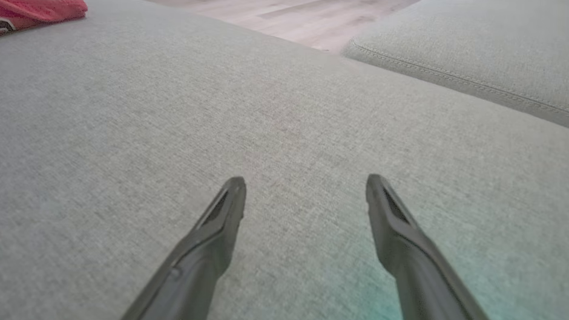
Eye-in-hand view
Between the spot at (200, 300) and the spot at (253, 72), the nearer to the camera turns out to be the spot at (200, 300).
In this image, the depth of the spot at (415, 14) is roughly 536 mm.
Comparing the spot at (284, 280) with the spot at (351, 97), the object at greater depth is the spot at (351, 97).
Looking at the spot at (380, 269) and the spot at (486, 98), what sits nearer the lens is the spot at (380, 269).
A straight line from the spot at (415, 14) to the spot at (486, 98) would be 251 mm long.
The real-world distance between the spot at (284, 280) and the spot at (253, 72) is approximately 169 mm.
As the crow flies, the spot at (351, 97) to the spot at (200, 300) is 172 mm.
